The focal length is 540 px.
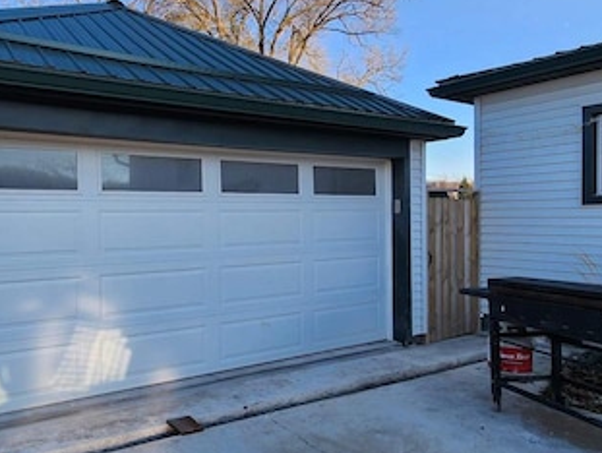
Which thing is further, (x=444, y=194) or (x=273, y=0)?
(x=273, y=0)

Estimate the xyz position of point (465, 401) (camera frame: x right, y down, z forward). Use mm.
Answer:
(1336, 1473, 4860)

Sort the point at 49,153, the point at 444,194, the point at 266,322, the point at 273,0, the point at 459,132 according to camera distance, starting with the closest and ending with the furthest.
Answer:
the point at 49,153, the point at 266,322, the point at 459,132, the point at 444,194, the point at 273,0

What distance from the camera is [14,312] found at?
386 centimetres

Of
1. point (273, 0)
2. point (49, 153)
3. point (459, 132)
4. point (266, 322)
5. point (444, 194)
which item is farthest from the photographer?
point (273, 0)

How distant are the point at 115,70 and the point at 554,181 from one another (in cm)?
546

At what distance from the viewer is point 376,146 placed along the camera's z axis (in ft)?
20.3

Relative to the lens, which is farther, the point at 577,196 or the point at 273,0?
the point at 273,0

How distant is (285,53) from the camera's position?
20336 millimetres

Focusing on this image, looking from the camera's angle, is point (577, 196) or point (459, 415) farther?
point (577, 196)

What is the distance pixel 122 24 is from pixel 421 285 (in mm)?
4518

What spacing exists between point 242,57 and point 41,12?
2236 millimetres

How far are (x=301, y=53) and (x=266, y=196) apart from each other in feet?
52.2

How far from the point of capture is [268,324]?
545 cm

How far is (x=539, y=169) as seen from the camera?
7.28m

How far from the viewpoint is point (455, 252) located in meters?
7.36

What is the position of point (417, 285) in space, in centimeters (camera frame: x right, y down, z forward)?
(129, 68, 662)

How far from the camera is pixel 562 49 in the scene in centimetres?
699

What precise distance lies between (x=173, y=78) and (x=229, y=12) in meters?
16.2

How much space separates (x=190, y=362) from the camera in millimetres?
4894

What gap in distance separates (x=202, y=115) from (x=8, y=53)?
1675 mm

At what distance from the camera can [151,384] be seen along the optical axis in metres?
4.65

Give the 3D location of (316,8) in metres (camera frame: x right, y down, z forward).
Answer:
(0.41, -7.91, 19.64)
